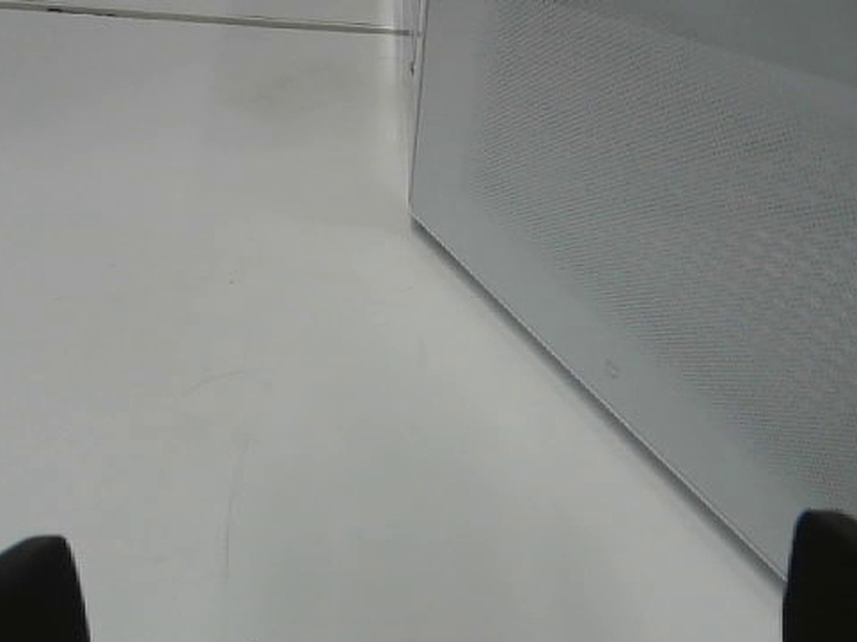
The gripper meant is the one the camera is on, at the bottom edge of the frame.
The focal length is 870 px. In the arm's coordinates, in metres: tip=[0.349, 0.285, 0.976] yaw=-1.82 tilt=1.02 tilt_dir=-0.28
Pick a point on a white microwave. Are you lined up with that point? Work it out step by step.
White microwave: at (735, 204)
Where the gripper would land if it went straight down: below the picture
Error right in the picture: about 0.119 m
Error up in the picture: about 0.209 m
Picture right, in the arm's axes = (cos(yaw), sin(yaw)) = (cos(-1.82), sin(-1.82)) = (-0.247, -0.969)
Picture up, in the arm's axes = (-sin(yaw), cos(yaw)) = (0.969, -0.247)
Move = error right * picture right + error up * picture up = 0.119 * (-0.247, -0.969) + 0.209 * (0.969, -0.247) = (0.173, -0.167) m
Goal = tip + move = (0.349, 0.285) + (0.173, -0.167) = (0.522, 0.118) m
Length of the move = sqrt(0.173^2 + (-0.167)^2) = 0.240 m
Lined up (within 0.02 m)? 0.240 >= 0.02, so no
